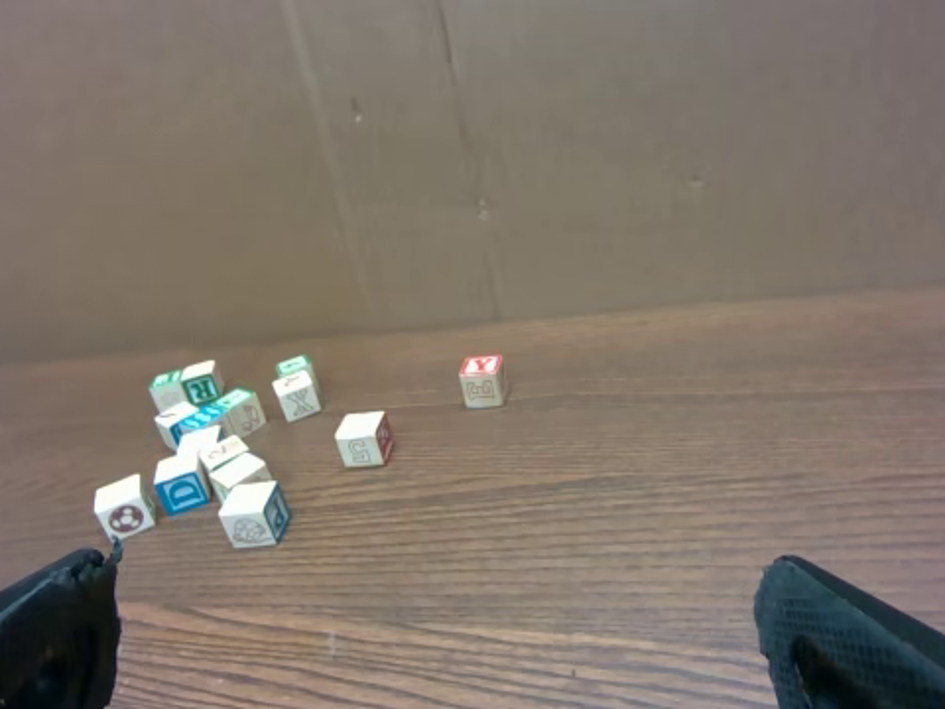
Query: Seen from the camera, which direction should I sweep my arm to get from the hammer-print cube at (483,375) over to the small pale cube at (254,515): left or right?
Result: left
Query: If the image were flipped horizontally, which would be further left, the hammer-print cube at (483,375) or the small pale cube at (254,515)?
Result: the hammer-print cube
